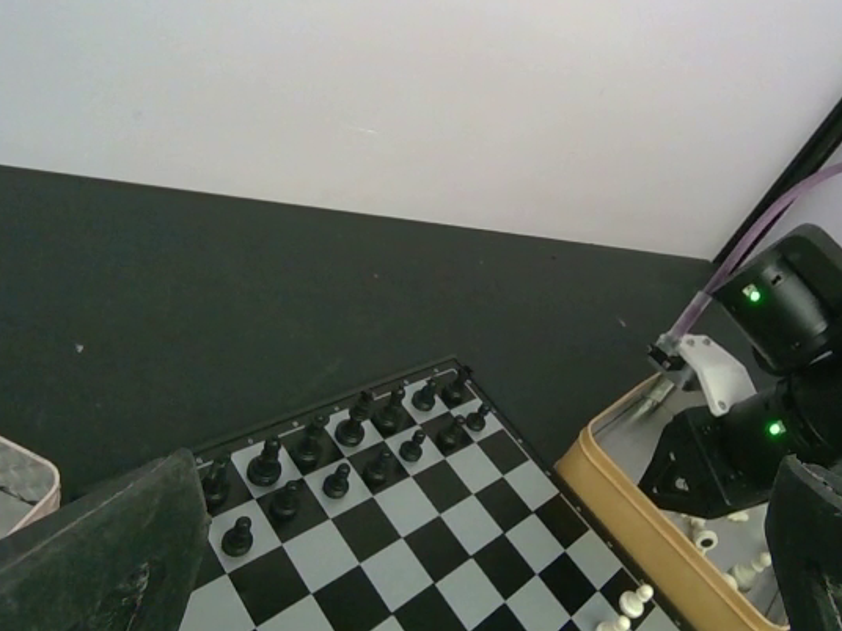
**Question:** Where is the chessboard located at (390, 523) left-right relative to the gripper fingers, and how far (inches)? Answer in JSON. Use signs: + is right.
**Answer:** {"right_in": -2.4}

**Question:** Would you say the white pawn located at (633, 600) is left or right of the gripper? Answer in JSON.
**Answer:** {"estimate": "right"}

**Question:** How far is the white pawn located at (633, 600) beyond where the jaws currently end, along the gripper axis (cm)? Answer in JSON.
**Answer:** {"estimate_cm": 19.3}

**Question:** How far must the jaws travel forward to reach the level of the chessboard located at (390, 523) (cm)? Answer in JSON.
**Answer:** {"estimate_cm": 20.0}

